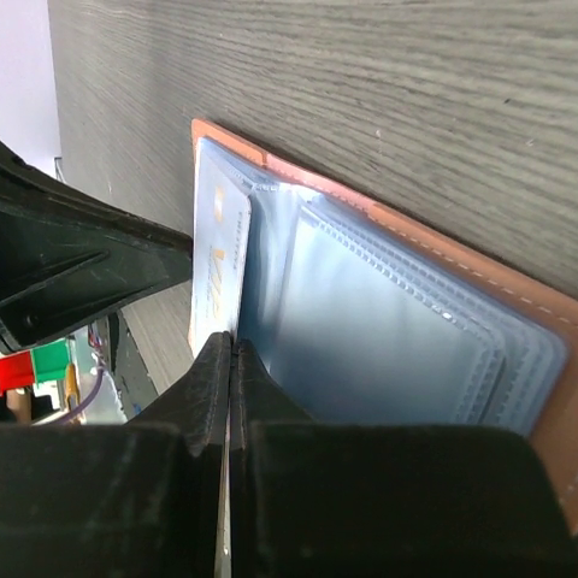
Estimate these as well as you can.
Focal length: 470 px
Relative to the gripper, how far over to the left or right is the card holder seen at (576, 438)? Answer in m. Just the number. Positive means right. 0.053
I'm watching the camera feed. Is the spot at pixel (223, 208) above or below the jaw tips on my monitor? above
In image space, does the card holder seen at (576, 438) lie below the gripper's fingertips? yes
